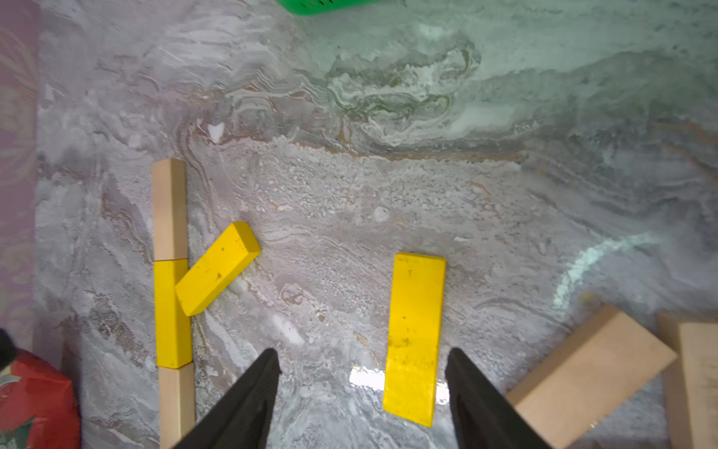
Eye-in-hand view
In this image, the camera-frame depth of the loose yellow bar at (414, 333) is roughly 15 centimeters.
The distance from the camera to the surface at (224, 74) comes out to 23 centimeters.
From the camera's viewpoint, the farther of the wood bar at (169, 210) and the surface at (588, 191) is the wood bar at (169, 210).
